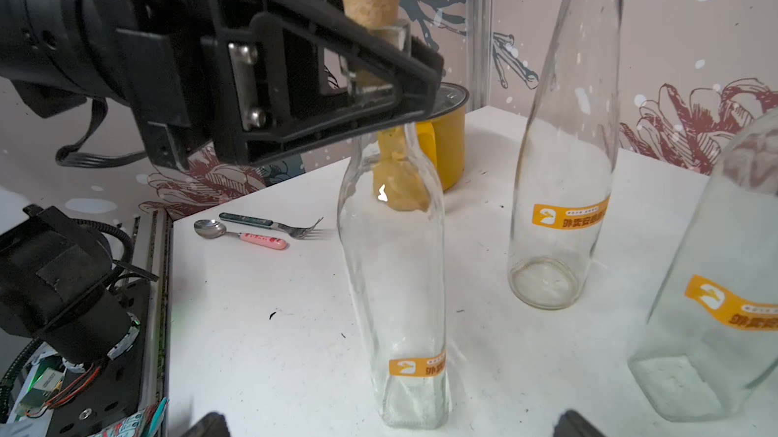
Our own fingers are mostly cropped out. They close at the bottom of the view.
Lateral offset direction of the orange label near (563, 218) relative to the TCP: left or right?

Right.

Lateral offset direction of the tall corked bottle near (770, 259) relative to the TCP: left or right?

Right.

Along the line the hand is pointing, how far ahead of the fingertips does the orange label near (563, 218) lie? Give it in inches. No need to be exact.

7 in.

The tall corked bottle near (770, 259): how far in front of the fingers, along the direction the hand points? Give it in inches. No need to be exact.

3 in.

